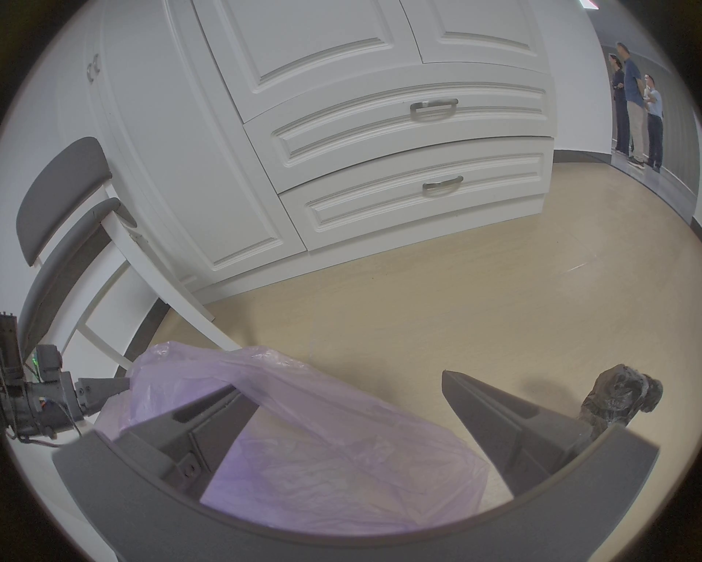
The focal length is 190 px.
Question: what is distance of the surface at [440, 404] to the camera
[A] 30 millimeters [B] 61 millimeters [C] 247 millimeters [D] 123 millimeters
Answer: [C] 247 millimeters

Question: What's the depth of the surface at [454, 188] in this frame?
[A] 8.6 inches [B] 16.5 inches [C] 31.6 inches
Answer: [B] 16.5 inches

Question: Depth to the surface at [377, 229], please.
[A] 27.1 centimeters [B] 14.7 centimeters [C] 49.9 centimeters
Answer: [C] 49.9 centimeters

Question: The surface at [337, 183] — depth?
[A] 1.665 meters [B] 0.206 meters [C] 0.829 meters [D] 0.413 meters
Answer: [D] 0.413 meters

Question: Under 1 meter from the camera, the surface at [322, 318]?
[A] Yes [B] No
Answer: [A] Yes

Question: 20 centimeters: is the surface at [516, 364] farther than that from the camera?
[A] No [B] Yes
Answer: [B] Yes

